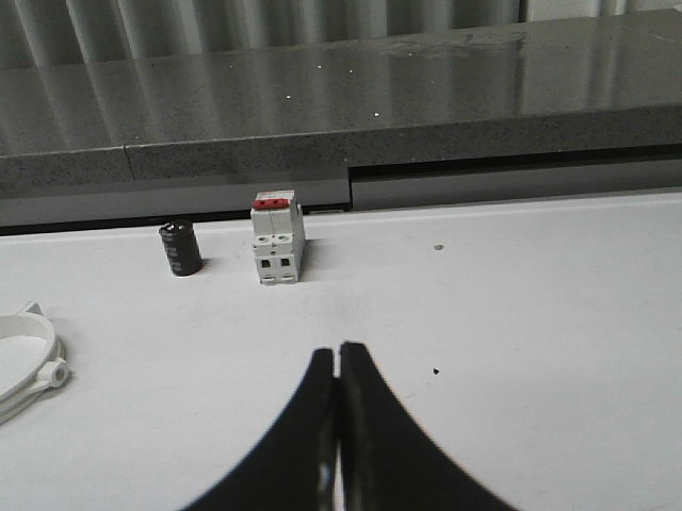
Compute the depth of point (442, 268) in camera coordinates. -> 46.6 cm
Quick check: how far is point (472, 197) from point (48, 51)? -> 98.8 cm
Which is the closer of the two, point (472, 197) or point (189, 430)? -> point (189, 430)
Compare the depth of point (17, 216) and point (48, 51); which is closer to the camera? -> point (17, 216)
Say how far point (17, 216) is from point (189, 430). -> 42.3 cm
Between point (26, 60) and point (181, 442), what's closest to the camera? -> point (181, 442)
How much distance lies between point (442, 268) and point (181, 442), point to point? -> 25.6 cm
